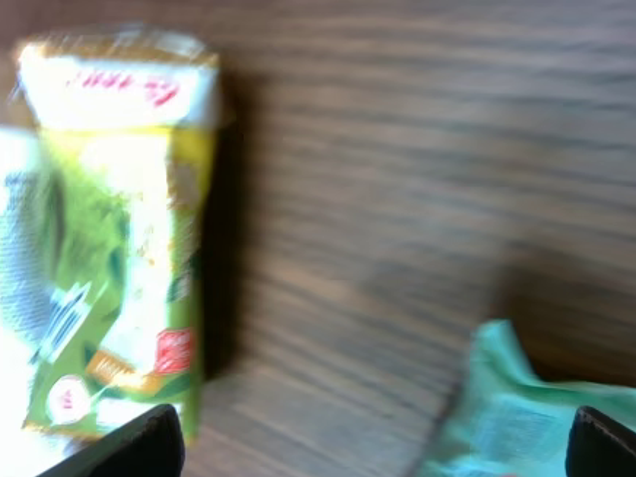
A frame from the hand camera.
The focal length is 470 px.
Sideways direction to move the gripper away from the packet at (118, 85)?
right

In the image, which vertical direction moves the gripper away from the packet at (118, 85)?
down

